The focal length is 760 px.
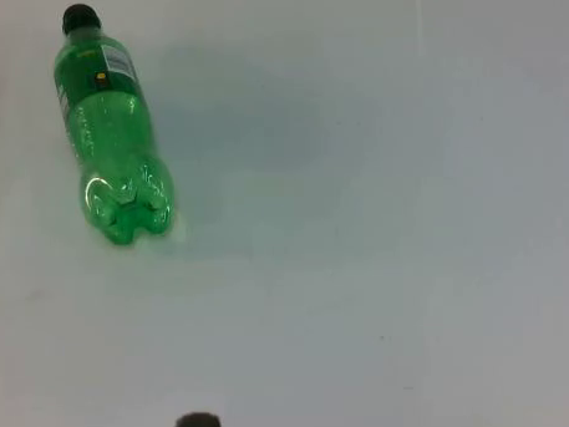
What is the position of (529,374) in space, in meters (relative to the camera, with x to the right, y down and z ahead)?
(0.142, 0.093, 0.446)

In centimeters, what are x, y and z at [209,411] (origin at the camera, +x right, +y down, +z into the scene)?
(-4.3, 11.3, 42.7)

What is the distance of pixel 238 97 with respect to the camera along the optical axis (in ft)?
2.03

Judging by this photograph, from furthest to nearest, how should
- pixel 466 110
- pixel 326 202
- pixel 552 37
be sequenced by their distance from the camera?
pixel 552 37 → pixel 466 110 → pixel 326 202

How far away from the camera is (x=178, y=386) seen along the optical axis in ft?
1.43

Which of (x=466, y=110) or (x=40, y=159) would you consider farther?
(x=466, y=110)

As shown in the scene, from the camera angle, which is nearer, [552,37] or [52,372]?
[52,372]

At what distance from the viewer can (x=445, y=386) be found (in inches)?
17.30

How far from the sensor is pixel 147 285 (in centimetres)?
48.8

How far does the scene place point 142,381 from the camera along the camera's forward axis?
44.0cm

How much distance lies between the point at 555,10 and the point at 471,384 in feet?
1.30

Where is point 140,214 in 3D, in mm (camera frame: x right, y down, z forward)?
(-94, 1, 490)

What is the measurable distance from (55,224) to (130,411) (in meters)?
0.16

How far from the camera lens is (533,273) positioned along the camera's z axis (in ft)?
1.63

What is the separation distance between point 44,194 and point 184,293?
141 millimetres

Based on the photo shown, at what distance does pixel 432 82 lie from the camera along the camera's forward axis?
2.064ft

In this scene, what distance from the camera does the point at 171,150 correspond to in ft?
1.89

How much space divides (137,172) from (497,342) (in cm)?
24.6

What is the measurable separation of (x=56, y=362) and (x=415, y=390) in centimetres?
21.3

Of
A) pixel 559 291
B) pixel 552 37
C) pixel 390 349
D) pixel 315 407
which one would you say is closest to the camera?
pixel 315 407

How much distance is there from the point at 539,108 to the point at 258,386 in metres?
0.33

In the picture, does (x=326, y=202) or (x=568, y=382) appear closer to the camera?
(x=568, y=382)

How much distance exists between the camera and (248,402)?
431mm
